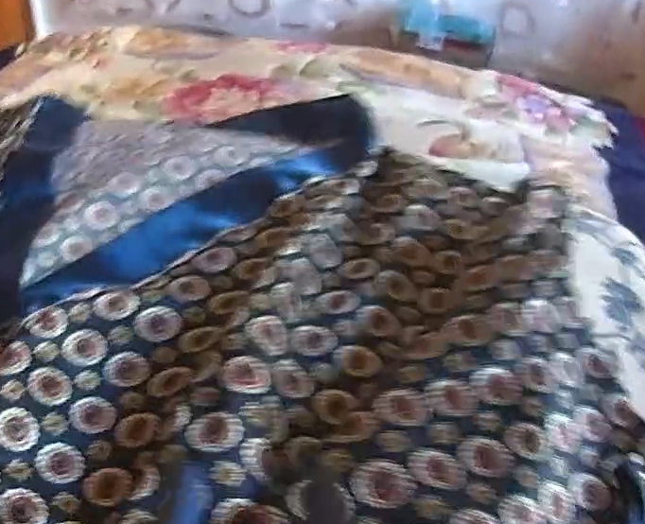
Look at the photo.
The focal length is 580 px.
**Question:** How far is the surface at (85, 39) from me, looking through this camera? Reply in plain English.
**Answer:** The surface at (85, 39) has a depth from the camera of 1.295 m.

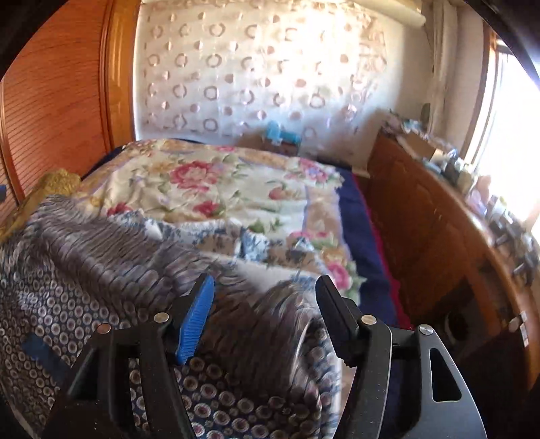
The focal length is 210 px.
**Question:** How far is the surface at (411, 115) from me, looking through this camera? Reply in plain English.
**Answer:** The surface at (411, 115) has a depth from the camera of 1.435 m.

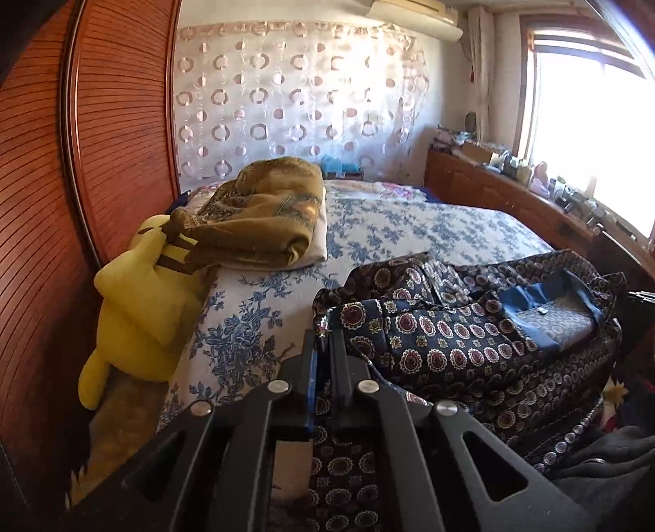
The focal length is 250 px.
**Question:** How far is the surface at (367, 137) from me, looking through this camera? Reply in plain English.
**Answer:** The surface at (367, 137) has a depth from the camera of 1.959 m.

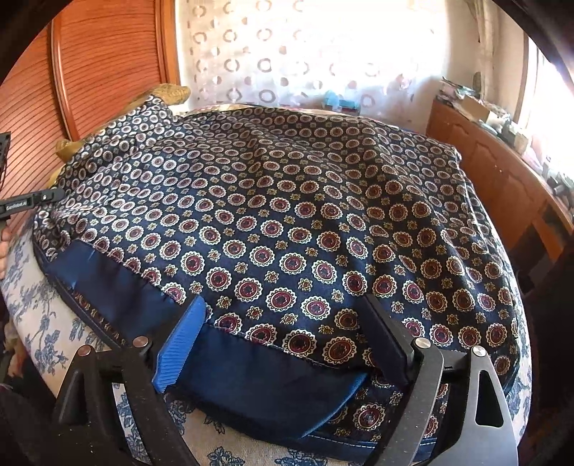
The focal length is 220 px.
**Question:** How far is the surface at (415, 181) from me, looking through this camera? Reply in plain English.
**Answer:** The surface at (415, 181) has a depth from the camera of 0.185 m.

